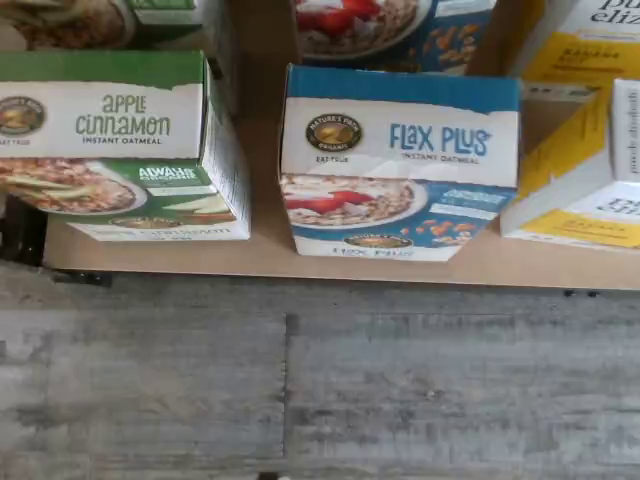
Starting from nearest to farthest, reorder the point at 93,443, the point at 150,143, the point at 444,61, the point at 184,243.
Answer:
the point at 150,143, the point at 444,61, the point at 184,243, the point at 93,443

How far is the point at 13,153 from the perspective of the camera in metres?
0.31

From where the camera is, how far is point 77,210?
39.2 centimetres

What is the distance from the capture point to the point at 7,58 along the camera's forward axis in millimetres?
320

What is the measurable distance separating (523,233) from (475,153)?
0.20 m

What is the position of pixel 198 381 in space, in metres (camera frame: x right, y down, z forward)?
(-0.123, 0.123, 0.572)

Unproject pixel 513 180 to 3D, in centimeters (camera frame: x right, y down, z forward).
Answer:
(9.4, -3.6, 30.8)

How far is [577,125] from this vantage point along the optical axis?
0.36 metres

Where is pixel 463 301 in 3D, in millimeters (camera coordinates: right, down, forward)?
(130, 48, 579)

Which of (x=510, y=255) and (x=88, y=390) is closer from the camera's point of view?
(x=510, y=255)

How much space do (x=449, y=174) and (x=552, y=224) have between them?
0.521ft

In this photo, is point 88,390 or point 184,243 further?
point 88,390

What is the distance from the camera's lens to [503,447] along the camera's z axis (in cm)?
56.0

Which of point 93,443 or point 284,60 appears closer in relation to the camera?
point 284,60

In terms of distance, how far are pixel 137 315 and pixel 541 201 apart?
38.2cm

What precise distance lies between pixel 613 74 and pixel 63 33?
1.309ft

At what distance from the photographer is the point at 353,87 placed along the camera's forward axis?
1.043 ft

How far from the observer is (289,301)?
22.90 inches

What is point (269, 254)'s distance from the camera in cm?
50.8

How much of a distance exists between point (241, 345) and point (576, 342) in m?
0.32

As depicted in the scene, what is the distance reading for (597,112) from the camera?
13.26 inches

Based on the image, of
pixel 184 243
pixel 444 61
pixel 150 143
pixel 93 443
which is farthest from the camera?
pixel 93 443

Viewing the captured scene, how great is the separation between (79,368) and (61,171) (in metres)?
0.32
